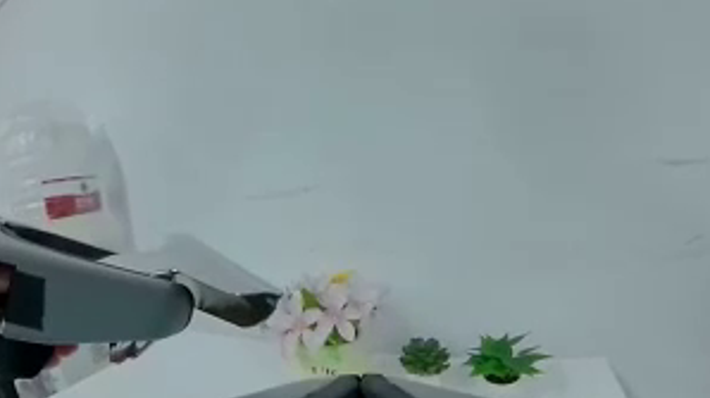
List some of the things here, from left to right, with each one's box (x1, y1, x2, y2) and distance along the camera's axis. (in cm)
1. green succulent plant: [400, 338, 450, 377]; 48.4 cm
2. green succulent plant: [467, 334, 548, 384]; 43.1 cm

